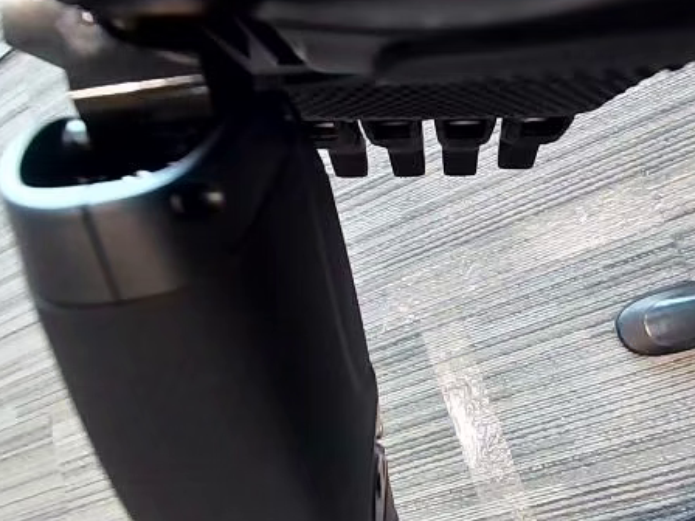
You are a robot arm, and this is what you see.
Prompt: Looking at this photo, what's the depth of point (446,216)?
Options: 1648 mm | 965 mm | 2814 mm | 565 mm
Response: 565 mm

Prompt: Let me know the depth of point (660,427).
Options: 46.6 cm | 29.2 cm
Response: 46.6 cm

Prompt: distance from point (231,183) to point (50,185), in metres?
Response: 0.018 m

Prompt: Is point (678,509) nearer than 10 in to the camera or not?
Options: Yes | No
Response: No

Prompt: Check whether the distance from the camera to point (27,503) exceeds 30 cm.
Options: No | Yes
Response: Yes

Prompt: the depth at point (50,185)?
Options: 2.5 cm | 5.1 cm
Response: 5.1 cm

